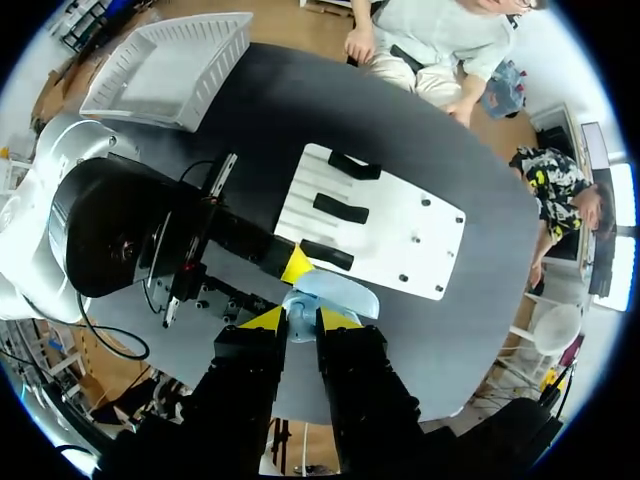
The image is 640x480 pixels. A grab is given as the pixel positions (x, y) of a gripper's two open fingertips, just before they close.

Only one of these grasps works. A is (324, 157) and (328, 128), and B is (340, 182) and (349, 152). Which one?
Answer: B

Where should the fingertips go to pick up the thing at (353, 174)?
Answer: [[346, 183], [354, 156]]

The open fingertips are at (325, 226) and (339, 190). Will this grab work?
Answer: Yes

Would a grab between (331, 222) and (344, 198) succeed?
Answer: Yes

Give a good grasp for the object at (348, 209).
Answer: [[332, 225], [342, 195]]

